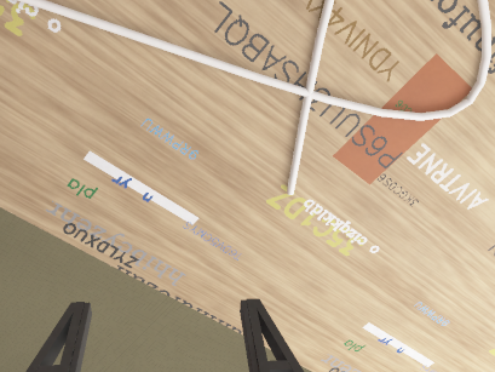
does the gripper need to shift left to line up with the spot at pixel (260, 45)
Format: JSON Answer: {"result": false}
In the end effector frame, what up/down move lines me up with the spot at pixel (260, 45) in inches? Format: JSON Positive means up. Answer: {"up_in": 0.8}
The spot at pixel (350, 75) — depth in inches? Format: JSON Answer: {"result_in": 13.9}
